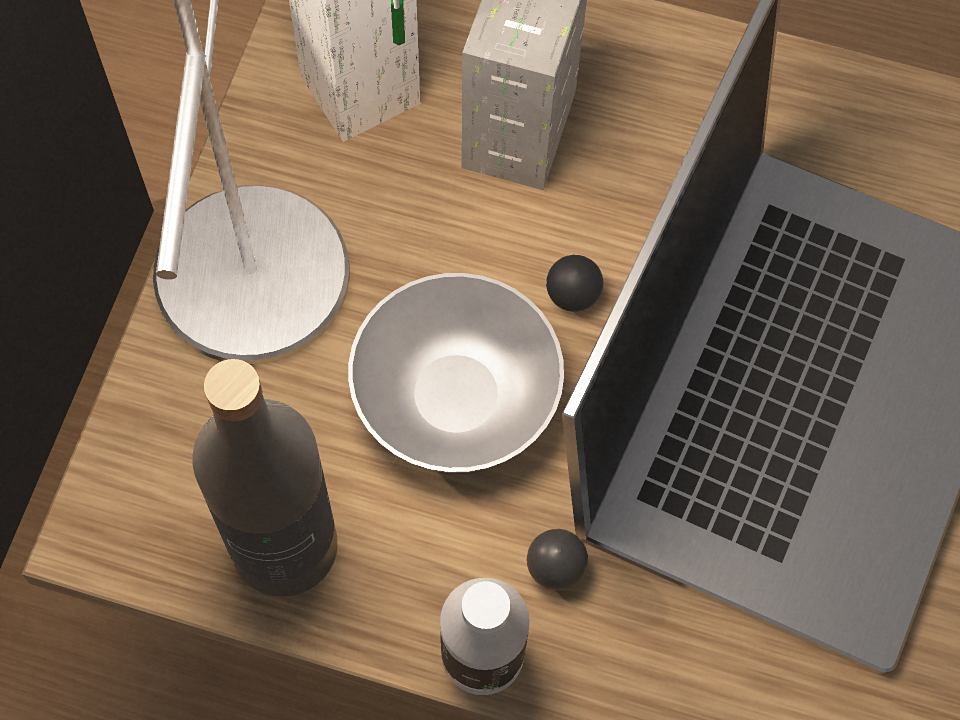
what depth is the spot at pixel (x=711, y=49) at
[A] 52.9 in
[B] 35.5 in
[A] 52.9 in
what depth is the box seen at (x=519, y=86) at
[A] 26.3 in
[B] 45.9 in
[B] 45.9 in
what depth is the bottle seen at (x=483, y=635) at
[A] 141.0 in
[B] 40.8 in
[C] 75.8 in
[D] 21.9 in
[B] 40.8 in
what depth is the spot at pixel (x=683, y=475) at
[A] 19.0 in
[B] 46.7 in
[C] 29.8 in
[B] 46.7 in
